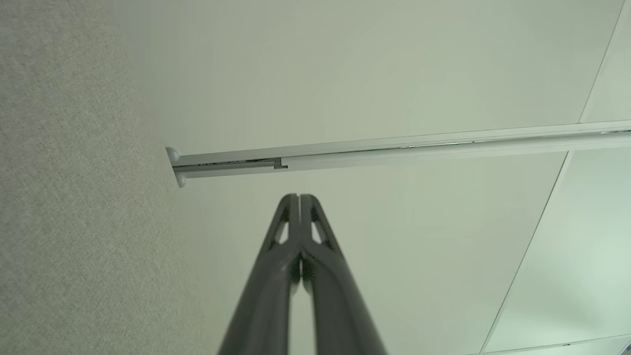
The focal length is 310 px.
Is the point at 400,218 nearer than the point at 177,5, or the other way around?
the point at 177,5

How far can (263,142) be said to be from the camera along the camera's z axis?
71.7 centimetres

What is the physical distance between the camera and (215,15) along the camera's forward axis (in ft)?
1.850

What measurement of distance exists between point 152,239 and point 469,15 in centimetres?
66.4

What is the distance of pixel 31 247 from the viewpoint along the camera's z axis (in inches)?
6.43

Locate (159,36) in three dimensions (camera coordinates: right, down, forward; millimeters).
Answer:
(-310, -280, 578)

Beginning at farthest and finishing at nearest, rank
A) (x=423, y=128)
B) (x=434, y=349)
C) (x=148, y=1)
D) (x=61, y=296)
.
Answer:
(x=434, y=349) > (x=423, y=128) > (x=148, y=1) > (x=61, y=296)

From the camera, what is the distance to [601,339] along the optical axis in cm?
115.9

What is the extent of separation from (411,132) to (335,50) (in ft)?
0.862

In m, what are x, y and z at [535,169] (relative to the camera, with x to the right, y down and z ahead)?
(0.539, -0.021, 0.760)

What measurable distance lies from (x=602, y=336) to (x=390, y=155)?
3.965 ft

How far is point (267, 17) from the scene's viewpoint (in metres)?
0.570

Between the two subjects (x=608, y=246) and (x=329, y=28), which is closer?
(x=329, y=28)

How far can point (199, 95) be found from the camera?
647 mm

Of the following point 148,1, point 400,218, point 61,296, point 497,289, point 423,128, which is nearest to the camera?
point 61,296

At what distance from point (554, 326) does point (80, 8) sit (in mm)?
1488

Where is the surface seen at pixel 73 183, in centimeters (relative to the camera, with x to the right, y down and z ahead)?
(-16.4, 0.4, 20.0)

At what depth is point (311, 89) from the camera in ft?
2.141

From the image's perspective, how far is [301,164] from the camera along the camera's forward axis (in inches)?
26.82

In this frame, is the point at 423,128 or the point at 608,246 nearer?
the point at 423,128

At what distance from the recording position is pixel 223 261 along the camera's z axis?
0.929 metres

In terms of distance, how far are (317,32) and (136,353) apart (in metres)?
0.571

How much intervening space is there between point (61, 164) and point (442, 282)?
1011 millimetres
